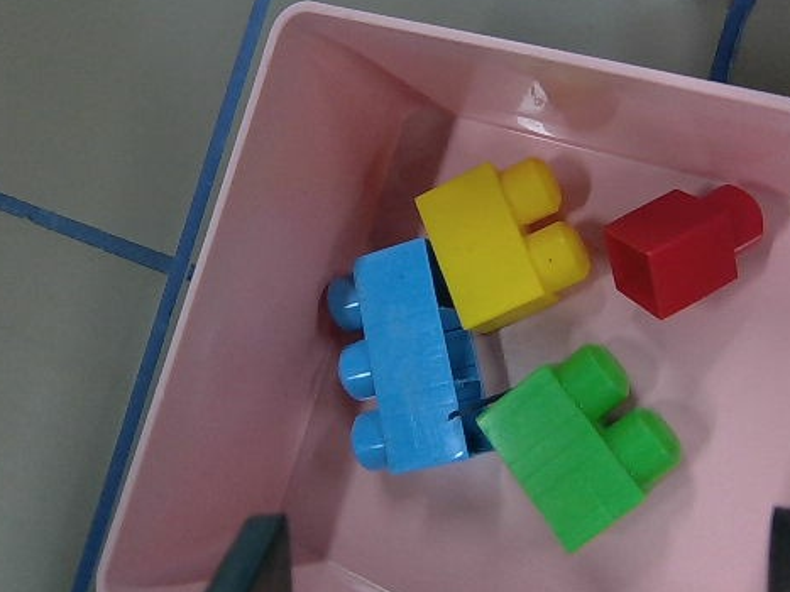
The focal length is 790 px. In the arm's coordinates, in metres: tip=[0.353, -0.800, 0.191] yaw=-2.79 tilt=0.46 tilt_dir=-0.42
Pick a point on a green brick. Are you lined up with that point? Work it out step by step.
Green brick: at (574, 452)
Where the gripper would land: (632, 470)
Offset right in the image ≈ -0.022 m
Offset up in the image ≈ 0.007 m
Image right, in the arm's axes = (cos(yaw), sin(yaw)) = (cos(-2.79), sin(-2.79)) = (-0.939, -0.344)
Image up, in the arm's axes = (-sin(yaw), cos(yaw)) = (0.344, -0.939)
Move = offset right × image right + offset up × image up = -0.022 × (-0.939, -0.344) + 0.007 × (0.344, -0.939) = (0.023, 0.001) m
Target = tip + move = (0.353, -0.800) + (0.023, 0.001) = (0.376, -0.799) m
Length of the move = √(0.023² + 0.001²) = 0.023 m
Lined up (within 0.02 m)? 0.023 ≥ 0.02, so no
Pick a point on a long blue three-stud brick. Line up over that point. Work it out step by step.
Long blue three-stud brick: at (410, 356)
Where the gripper would land: (632, 470)
Offset right in the image ≈ -0.090 m
Offset up in the image ≈ 0.047 m
Image right, in the arm's axes = (cos(yaw), sin(yaw)) = (cos(-2.79), sin(-2.79)) = (-0.939, -0.344)
Image up, in the arm's axes = (-sin(yaw), cos(yaw)) = (0.344, -0.939)
Move = offset right × image right + offset up × image up = -0.090 × (-0.939, -0.344) + 0.047 × (0.344, -0.939) = (0.101, -0.013) m
Target = tip + move = (0.353, -0.800) + (0.101, -0.013) = (0.454, -0.813) m
Length of the move = √(0.101² + (-0.013)²) = 0.102 m
Lined up already (within 0.02 m)? 0.102 ≥ 0.02, so no
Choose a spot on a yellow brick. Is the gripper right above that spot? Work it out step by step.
Yellow brick: at (496, 246)
Where the gripper would land: (632, 470)
Offset right in the image ≈ -0.050 m
Offset up in the image ≈ 0.091 m
Image right, in the arm's axes = (cos(yaw), sin(yaw)) = (cos(-2.79), sin(-2.79)) = (-0.939, -0.344)
Image up, in the arm's axes = (-sin(yaw), cos(yaw)) = (0.344, -0.939)
Move = offset right × image right + offset up × image up = -0.050 × (-0.939, -0.344) + 0.091 × (0.344, -0.939) = (0.078, -0.068) m
Target = tip + move = (0.353, -0.800) + (0.078, -0.068) = (0.431, -0.868) m
Length of the move = √(0.078² + (-0.068)²) = 0.103 m
Lined up (within 0.02 m)? 0.103 ≥ 0.02, so no
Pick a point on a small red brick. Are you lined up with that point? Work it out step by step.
Small red brick: at (680, 252)
Where the gripper would land: (632, 470)
Offset right in the image ≈ 0.025 m
Offset up in the image ≈ 0.079 m
Image right, in the arm's axes = (cos(yaw), sin(yaw)) = (cos(-2.79), sin(-2.79)) = (-0.939, -0.344)
Image up, in the arm's axes = (-sin(yaw), cos(yaw)) = (0.344, -0.939)
Move = offset right × image right + offset up × image up = 0.025 × (-0.939, -0.344) + 0.079 × (0.344, -0.939) = (0.004, -0.083) m
Target = tip + move = (0.353, -0.800) + (0.004, -0.083) = (0.357, -0.883) m
Length of the move = √(0.004² + (-0.083)²) = 0.083 m
Lined up (within 0.02 m)? 0.083 ≥ 0.02, so no
